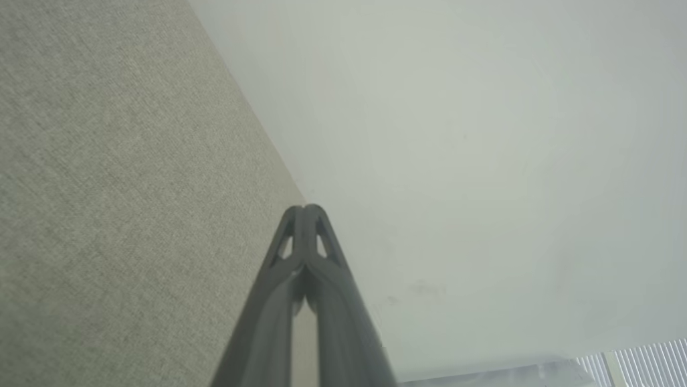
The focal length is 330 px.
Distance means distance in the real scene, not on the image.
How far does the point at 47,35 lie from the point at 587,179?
33.76 inches

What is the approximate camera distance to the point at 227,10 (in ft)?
1.639

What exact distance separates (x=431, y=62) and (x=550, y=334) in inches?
32.37

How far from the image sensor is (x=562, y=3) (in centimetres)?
51.5

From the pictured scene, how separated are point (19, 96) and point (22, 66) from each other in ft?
0.056

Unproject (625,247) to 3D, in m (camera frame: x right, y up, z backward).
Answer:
(0.636, -0.122, -0.768)

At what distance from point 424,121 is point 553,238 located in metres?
0.449

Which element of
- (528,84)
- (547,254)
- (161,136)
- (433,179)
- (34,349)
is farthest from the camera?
(547,254)

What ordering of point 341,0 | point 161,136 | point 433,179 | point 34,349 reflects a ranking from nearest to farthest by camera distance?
1. point 34,349
2. point 161,136
3. point 341,0
4. point 433,179

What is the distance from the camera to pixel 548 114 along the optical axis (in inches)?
24.32

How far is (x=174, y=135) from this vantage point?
0.763 feet

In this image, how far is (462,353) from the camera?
42.39 inches

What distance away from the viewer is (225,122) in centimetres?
30.9

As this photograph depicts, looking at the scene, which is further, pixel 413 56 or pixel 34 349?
pixel 413 56

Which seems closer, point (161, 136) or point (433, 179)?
point (161, 136)

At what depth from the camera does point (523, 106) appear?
0.607 meters

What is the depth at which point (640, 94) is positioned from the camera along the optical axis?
0.599 meters

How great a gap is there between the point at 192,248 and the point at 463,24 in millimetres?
524

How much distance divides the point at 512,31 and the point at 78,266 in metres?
0.629

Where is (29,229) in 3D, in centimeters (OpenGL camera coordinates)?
(-13.5, -1.6, -12.6)

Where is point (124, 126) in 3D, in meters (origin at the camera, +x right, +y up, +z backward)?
(-0.135, 0.041, -0.190)

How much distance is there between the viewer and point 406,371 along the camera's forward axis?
115.0cm

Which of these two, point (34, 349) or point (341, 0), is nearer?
point (34, 349)
